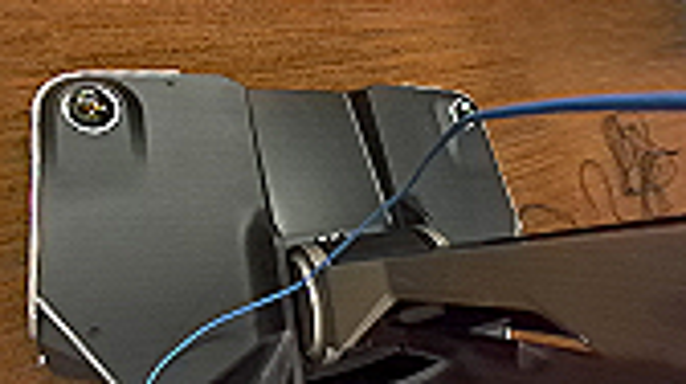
depth to the spot at (438, 210): 57 centimetres.
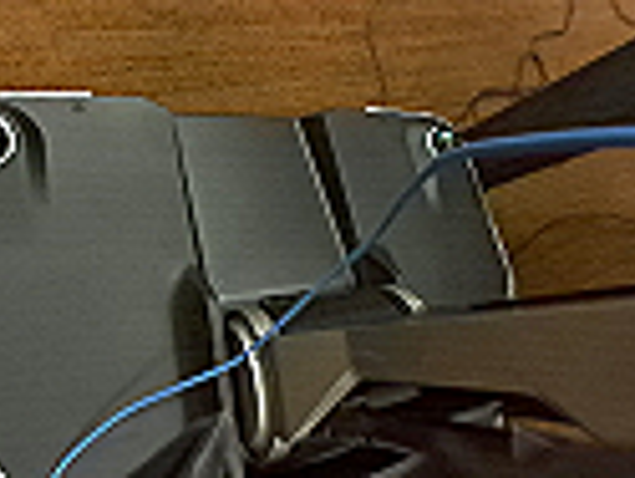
depth to the spot at (43, 216): 40 centimetres.
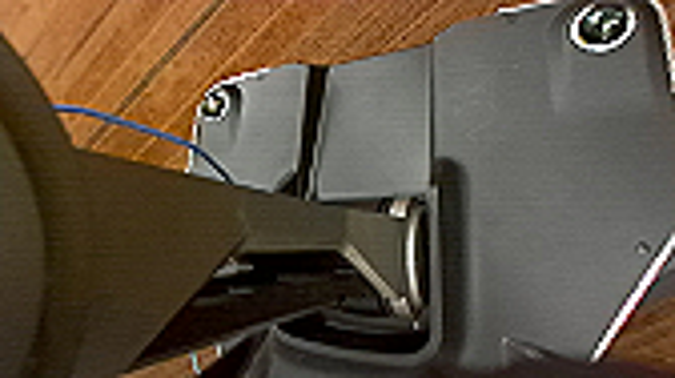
depth to the spot at (403, 299): 34 centimetres.
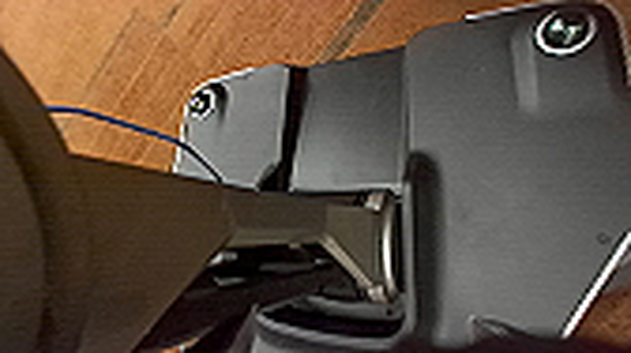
depth to the spot at (456, 332): 35 centimetres.
